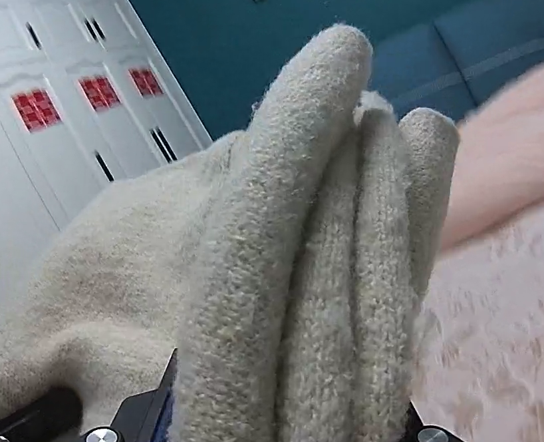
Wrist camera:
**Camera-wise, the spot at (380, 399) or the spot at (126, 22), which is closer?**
The spot at (380, 399)

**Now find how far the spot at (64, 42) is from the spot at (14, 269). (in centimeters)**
Approx. 121 cm

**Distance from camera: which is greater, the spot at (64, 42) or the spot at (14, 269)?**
The spot at (64, 42)

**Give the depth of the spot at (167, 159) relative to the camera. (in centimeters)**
Approx. 205 cm

